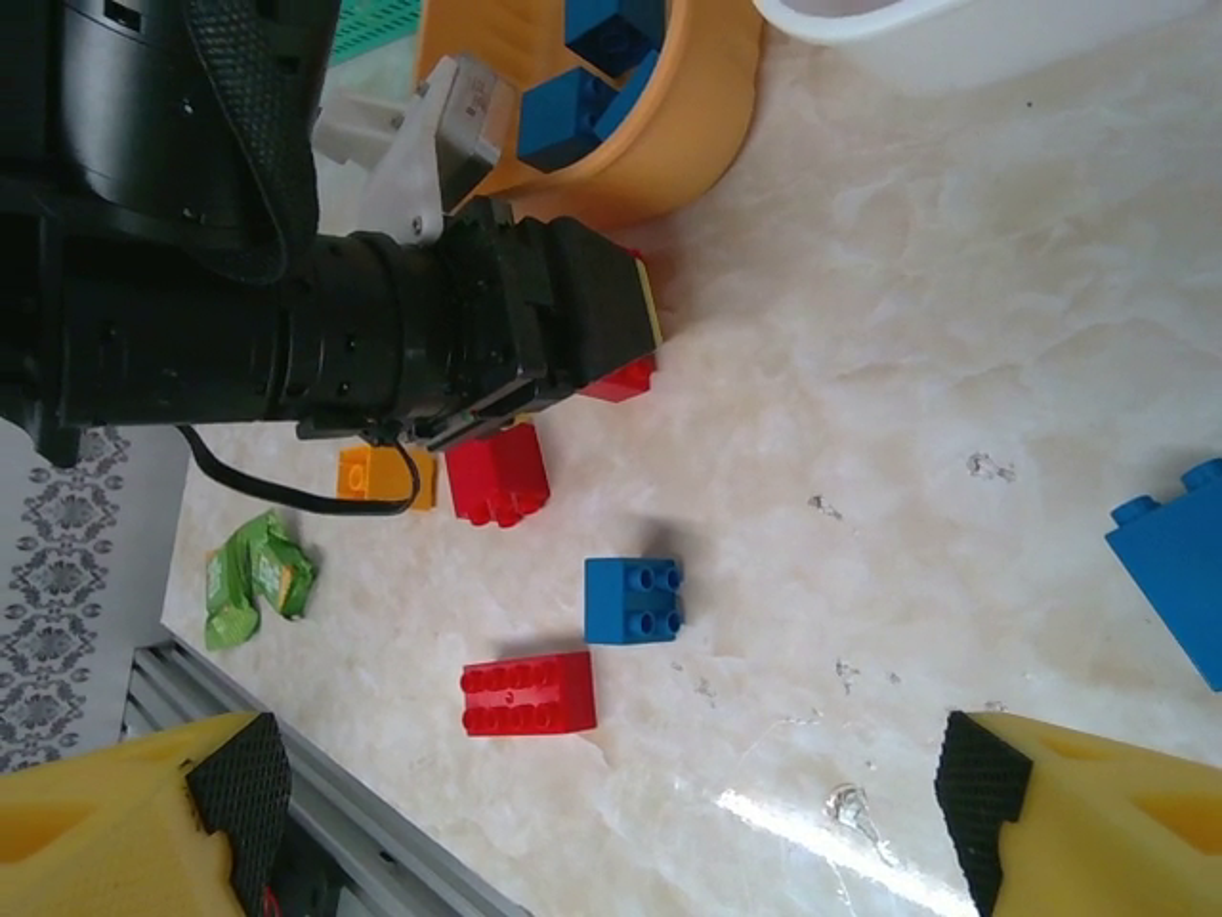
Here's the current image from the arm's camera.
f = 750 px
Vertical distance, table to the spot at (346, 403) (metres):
0.13
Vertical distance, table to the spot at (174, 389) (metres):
0.18
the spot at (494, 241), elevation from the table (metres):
0.11
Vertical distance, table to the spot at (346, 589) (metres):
0.00
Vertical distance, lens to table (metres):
0.24
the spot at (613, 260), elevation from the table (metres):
0.05
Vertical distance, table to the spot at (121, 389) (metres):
0.19
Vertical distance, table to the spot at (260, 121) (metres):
0.18
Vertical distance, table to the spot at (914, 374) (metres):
0.00
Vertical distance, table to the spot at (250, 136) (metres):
0.18
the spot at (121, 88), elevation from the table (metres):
0.20
